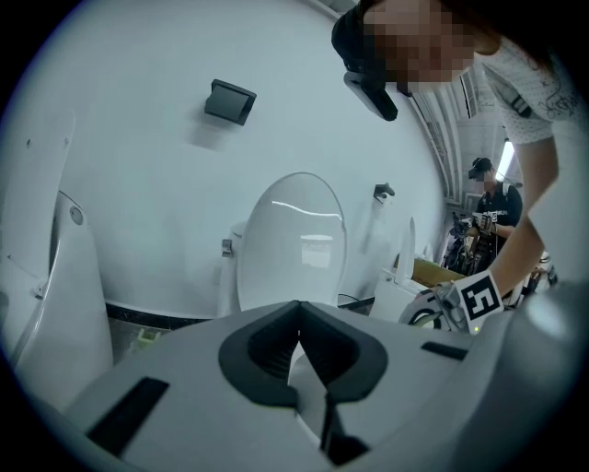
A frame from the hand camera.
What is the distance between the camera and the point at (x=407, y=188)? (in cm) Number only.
125.0
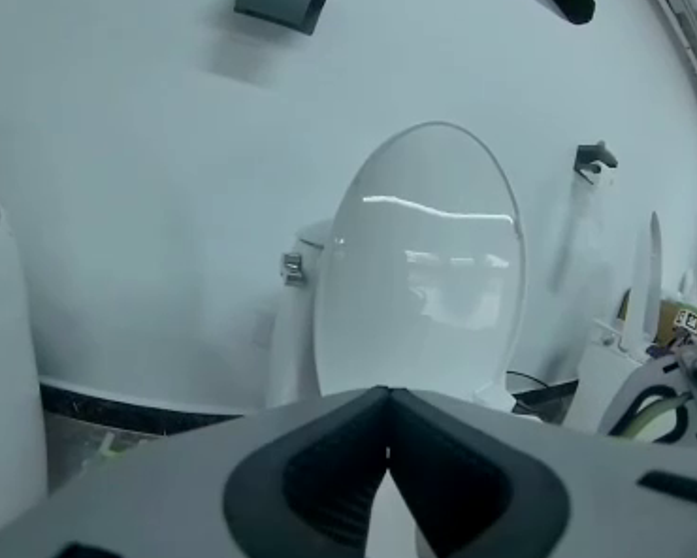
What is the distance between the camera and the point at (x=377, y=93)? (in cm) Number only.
54.9
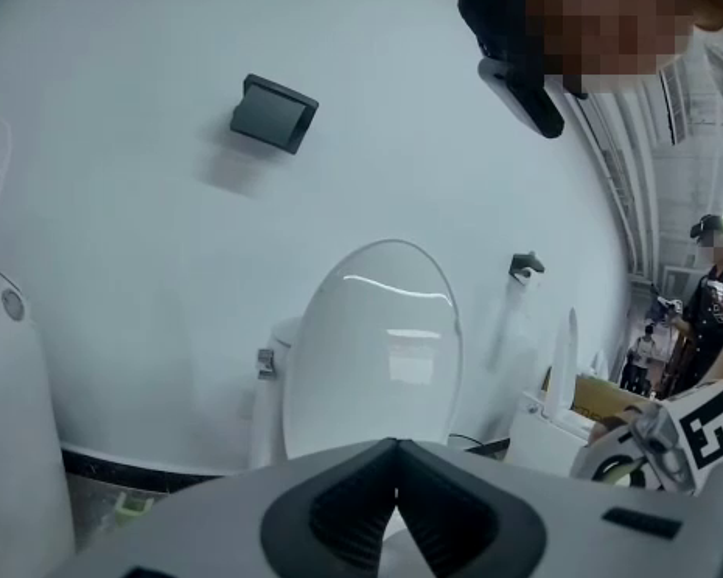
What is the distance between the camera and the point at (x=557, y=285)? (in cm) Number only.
119.8
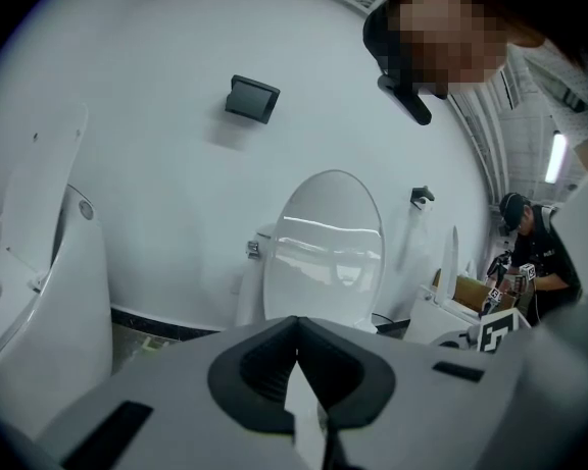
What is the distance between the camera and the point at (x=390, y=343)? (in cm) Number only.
5.8
